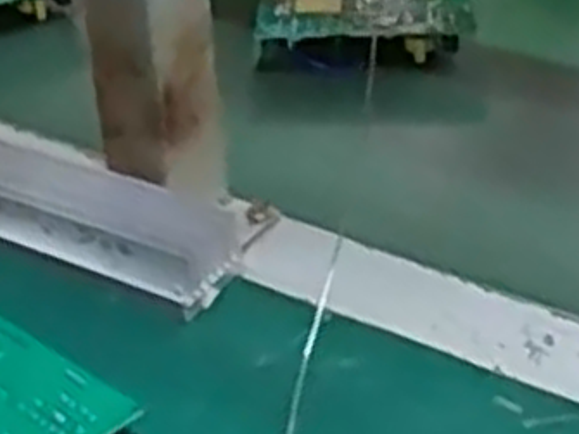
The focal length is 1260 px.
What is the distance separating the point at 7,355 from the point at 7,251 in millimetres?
89

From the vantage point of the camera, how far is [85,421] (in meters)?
0.459

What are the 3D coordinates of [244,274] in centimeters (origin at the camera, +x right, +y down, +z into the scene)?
(-1.9, 2.5, 55.8)

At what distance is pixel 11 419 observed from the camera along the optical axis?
18.17 inches

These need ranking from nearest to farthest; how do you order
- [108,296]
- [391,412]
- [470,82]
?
[391,412] < [108,296] < [470,82]

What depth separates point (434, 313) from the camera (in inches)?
20.81

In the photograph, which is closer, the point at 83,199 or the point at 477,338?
the point at 477,338

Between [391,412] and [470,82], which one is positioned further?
[470,82]

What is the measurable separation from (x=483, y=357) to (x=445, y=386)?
0.84 inches

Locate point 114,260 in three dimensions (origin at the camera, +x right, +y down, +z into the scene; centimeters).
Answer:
(-7.5, 1.8, 55.1)

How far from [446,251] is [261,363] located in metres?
0.120

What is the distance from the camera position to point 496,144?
67.6 cm

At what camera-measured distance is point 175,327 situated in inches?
20.93

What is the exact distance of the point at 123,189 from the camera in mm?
571

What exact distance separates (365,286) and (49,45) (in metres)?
0.362

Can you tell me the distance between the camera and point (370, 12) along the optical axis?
0.748m

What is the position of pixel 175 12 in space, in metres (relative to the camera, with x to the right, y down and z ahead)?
(-0.048, -0.087, 0.539)

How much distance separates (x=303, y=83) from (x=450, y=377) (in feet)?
0.903

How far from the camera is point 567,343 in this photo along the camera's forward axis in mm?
511

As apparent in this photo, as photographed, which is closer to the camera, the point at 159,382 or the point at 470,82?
the point at 159,382

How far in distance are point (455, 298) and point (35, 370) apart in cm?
17.5

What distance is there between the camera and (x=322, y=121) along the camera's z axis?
693 millimetres

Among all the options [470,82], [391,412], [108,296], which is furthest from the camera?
[470,82]
